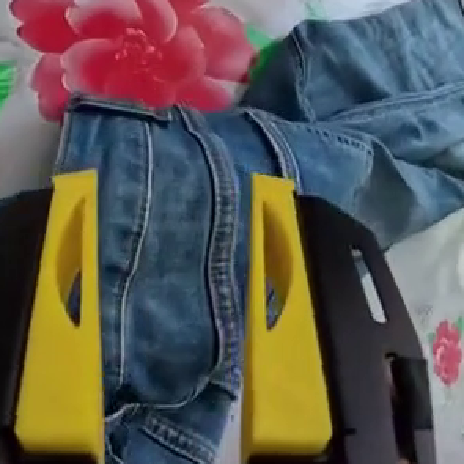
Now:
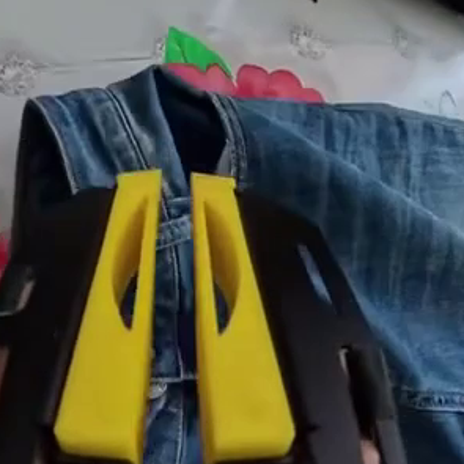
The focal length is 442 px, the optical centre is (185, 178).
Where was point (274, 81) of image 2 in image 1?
out of view
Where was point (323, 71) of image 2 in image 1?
out of view
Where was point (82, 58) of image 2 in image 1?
out of view
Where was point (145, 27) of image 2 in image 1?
out of view
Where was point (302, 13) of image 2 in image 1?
out of view
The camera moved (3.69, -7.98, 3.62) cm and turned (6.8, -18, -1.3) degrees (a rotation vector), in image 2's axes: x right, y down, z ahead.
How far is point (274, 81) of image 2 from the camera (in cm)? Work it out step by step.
Same point in image 1: out of view, so can't triangulate
Depth ~ 37.9 cm
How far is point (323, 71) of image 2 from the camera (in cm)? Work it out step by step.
Same point in image 1: out of view, so can't triangulate
Depth ~ 39.6 cm
